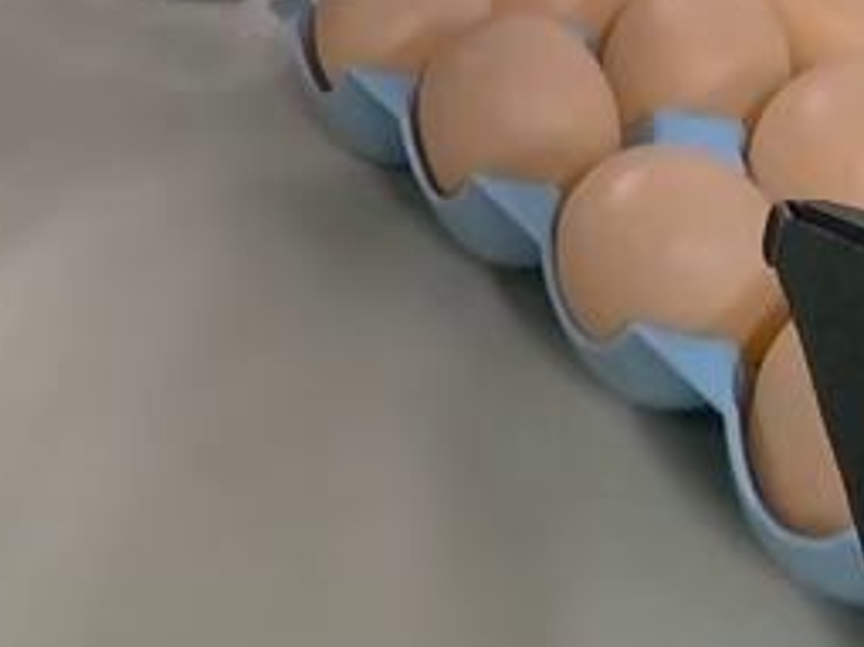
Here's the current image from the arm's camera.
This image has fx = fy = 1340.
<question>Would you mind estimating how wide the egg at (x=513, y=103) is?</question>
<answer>4.1 centimeters.</answer>
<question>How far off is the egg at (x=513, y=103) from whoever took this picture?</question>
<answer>28.3 centimeters.</answer>
